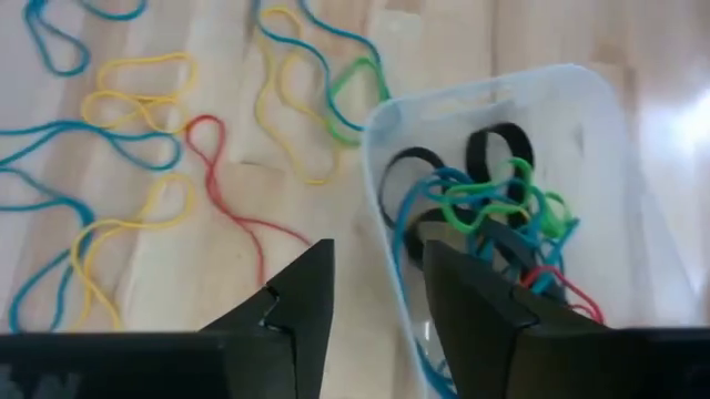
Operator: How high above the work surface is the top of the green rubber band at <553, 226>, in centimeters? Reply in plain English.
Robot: The top of the green rubber band at <553, 226> is 3.1 cm above the work surface.
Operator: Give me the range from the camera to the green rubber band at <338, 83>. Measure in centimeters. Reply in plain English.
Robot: The green rubber band at <338, 83> sits 26.9 cm from the camera.
